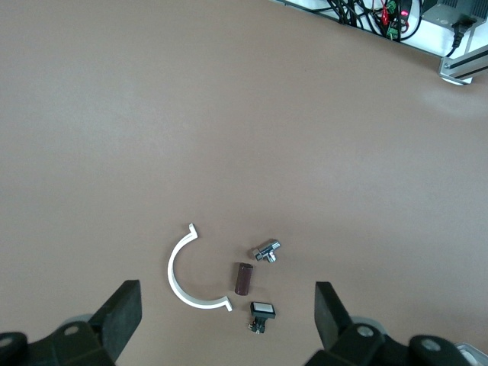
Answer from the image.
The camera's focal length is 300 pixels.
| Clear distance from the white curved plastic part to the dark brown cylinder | 2.1 centimeters |
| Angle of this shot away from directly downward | 8° |
